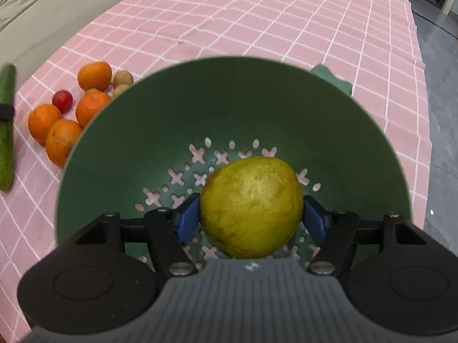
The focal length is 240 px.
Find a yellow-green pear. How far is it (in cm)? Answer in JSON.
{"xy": [251, 207], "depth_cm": 10.4}
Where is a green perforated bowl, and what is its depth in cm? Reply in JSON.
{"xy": [223, 105], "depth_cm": 17.8}
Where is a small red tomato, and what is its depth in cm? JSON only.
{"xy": [62, 101], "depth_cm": 20.7}
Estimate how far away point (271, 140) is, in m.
0.195
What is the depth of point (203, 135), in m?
0.191
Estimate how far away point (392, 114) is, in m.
0.244
